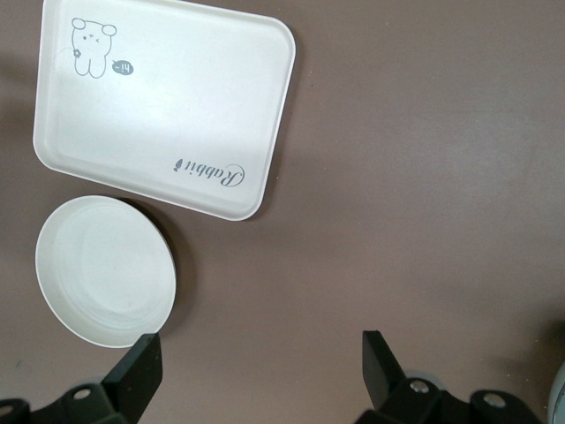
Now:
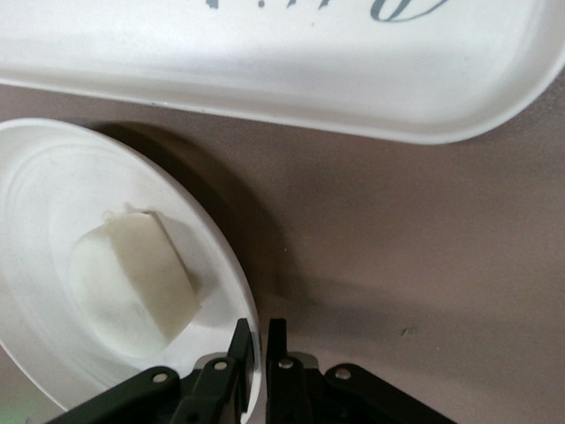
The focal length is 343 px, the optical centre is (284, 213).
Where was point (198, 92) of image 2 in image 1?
[166, 194]
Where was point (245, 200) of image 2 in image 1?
[178, 233]
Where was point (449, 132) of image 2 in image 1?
[237, 218]
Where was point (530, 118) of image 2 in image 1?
[261, 216]
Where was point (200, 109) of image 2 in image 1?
[166, 201]
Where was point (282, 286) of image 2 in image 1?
[188, 268]
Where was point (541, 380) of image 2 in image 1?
[271, 301]
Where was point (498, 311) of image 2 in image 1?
[257, 276]
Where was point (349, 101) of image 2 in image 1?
[213, 205]
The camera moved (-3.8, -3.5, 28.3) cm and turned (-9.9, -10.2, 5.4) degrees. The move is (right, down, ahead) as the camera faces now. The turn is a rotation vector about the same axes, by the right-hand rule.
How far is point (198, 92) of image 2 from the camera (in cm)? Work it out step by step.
Match in image 1: (166, 194)
Lens distortion: small
Without the rotation = (166, 194) rotated by (9.9, 10.2, -5.4) degrees = (225, 144)
Shift in y = 144 - 92 = 52 px
Pixels from centre = 144 - 213 = -69 px
Depth = (focal length * move down - pixels from centre * move ahead) / shift = (343 * (-3.5) - (-69) * 28.3) / 52 = (-1200.5 - (-1952.7)) / 52 = 752.2 / 52 = 14.5 cm
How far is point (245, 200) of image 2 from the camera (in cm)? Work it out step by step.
Match in image 1: (178, 233)
Lens distortion: small
Without the rotation = (178, 233) rotated by (9.9, 10.2, -5.4) degrees = (241, 181)
Shift in y = 181 - 200 = -19 px
Pixels from centre = 181 - 213 = -32 px
Depth = (focal length * move down - pixels from centre * move ahead) / shift = (343 * (-3.5) - (-32) * 28.3) / (-19) = (-1200.5 - (-905.6)) / (-19) = -294.9 / (-19) = 15.5 cm
